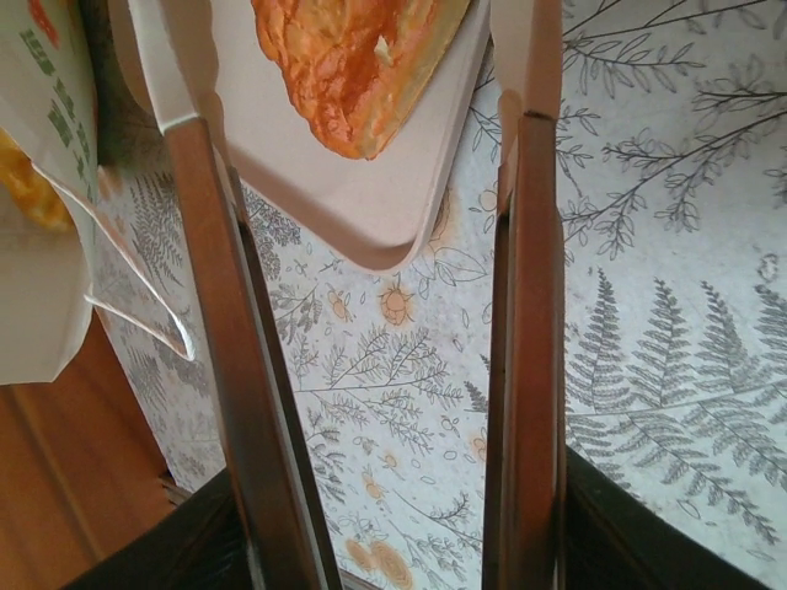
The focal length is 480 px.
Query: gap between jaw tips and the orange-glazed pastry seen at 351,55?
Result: About 126mm from the orange-glazed pastry seen at 351,55.
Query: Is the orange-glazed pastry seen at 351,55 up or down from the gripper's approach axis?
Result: Move up.
